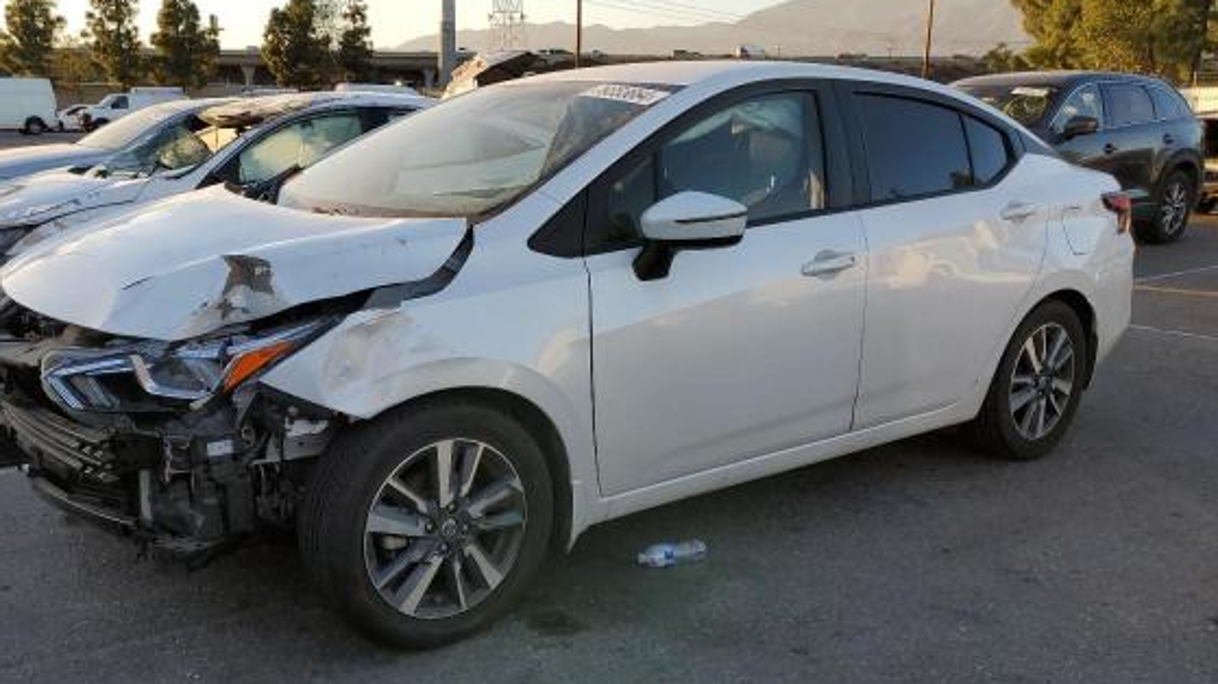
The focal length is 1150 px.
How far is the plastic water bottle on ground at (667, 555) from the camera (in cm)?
417.2
